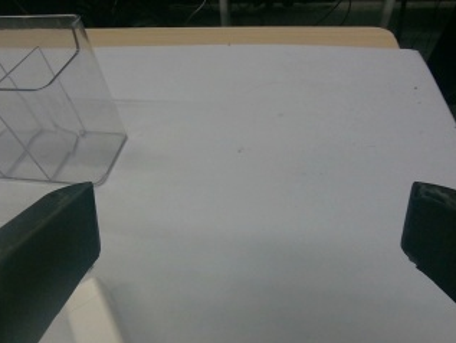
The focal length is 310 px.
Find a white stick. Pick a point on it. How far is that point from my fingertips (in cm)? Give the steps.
Where the fingertips would meet: at (244, 196), depth ≈ 11.2 cm
White stick: at (91, 317), depth ≈ 15.8 cm
Forward = object depth - fingertip depth = 15.8 - 11.2 = 4.6 cm
Right of the fingertips ≈ -7.4 cm
Down from the fingertips ≈ 6.5 cm
Straight-line distance = √(forward² + right² + down²) = √(4.6² + (-7.4)² + 6.5²) = 10.9 cm
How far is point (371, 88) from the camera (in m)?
0.280
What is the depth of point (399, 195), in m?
0.207
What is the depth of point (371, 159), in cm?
22.8
